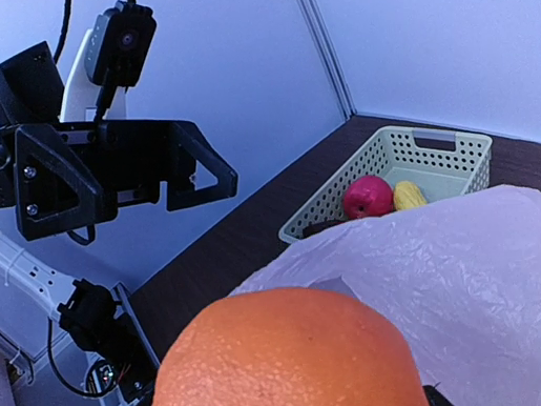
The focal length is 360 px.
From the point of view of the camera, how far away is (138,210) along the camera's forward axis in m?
0.70

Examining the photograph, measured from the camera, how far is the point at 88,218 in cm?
14.8

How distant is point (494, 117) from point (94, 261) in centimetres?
86.0

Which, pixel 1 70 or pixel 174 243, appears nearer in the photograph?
pixel 1 70

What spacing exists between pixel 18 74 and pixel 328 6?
0.74m

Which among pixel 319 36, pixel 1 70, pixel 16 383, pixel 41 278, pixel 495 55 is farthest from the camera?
pixel 319 36

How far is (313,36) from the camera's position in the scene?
0.84 meters

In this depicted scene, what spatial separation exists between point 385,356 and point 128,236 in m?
0.71

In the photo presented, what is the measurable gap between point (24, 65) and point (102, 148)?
3.98 inches

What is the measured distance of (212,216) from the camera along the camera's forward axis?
0.80m

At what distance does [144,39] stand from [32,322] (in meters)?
0.68

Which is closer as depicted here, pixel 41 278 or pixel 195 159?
pixel 195 159

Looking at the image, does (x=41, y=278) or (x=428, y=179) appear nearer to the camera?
(x=41, y=278)

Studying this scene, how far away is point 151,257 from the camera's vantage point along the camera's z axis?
0.74 meters

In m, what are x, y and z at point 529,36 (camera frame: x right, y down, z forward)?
(0.429, -0.288, 0.442)

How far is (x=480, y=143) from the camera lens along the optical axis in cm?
46.6

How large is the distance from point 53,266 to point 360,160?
622 millimetres

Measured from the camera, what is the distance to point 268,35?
77.2 centimetres

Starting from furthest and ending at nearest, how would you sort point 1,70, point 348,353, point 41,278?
1. point 41,278
2. point 1,70
3. point 348,353

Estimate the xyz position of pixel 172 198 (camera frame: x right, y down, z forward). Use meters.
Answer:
(-0.072, -0.004, 0.258)

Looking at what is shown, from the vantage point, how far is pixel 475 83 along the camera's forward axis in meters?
0.59

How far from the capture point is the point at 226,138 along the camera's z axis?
0.78m

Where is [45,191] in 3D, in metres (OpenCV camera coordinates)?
(-0.125, -0.007, 0.171)
